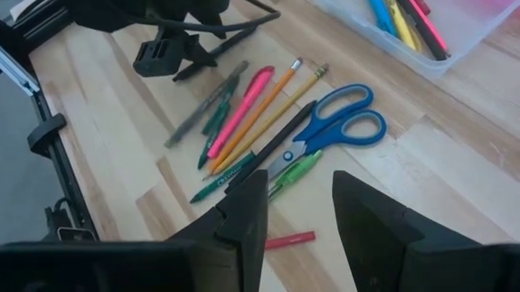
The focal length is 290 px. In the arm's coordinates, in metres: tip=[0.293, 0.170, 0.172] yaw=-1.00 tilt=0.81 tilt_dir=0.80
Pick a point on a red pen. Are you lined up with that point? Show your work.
Red pen: at (301, 238)
Going straight down, the gripper lands at: (330, 232)
Offset right in the image ≈ -0.027 m
Offset up in the image ≈ -0.005 m
Image right, in the arm's axes = (cos(yaw), sin(yaw)) = (cos(-1.00), sin(-1.00)) = (0.540, -0.841)
Image up, in the arm's axes = (-sin(yaw), cos(yaw)) = (0.841, 0.540)
Move = offset right × image right + offset up × image up = -0.027 × (0.540, -0.841) + (-0.005) × (0.841, 0.540) = (-0.019, 0.020) m
Target = tip + move = (0.293, 0.170) + (-0.019, 0.020) = (0.274, 0.190) m
Length of the move = √((-0.019)² + 0.020²) = 0.028 m
Lined up (within 0.02 m)? 0.028 ≥ 0.02, so no
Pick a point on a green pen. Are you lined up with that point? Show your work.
Green pen: at (209, 189)
Going straight down, the gripper lands at: (330, 232)
Offset right in the image ≈ -0.128 m
Offset up in the image ≈ 0.047 m
Image right, in the arm's axes = (cos(yaw), sin(yaw)) = (cos(-1.00), sin(-1.00)) = (0.540, -0.841)
Image up, in the arm's axes = (-sin(yaw), cos(yaw)) = (0.841, 0.540)
Move = offset right × image right + offset up × image up = -0.128 × (0.540, -0.841) + 0.047 × (0.841, 0.540) = (-0.030, 0.133) m
Target = tip + move = (0.293, 0.170) + (-0.030, 0.133) = (0.263, 0.303) m
Length of the move = √((-0.030)² + 0.133²) = 0.136 m
Lined up (within 0.02 m)? 0.136 ≥ 0.02, so no
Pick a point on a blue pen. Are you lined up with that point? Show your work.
Blue pen: at (385, 24)
Going straight down, the gripper lands at: (330, 232)
Offset right in the image ≈ 0.084 m
Offset up in the image ≈ 0.234 m
Image right, in the arm's axes = (cos(yaw), sin(yaw)) = (cos(-1.00), sin(-1.00)) = (0.540, -0.841)
Image up, in the arm's axes = (-sin(yaw), cos(yaw)) = (0.841, 0.540)
Move = offset right × image right + offset up × image up = 0.084 × (0.540, -0.841) + 0.234 × (0.841, 0.540) = (0.242, 0.056) m
Target = tip + move = (0.293, 0.170) + (0.242, 0.056) = (0.535, 0.226) m
Length of the move = √(0.242² + 0.056²) = 0.248 m
Lined up (within 0.02 m)? 0.248 ≥ 0.02, so no
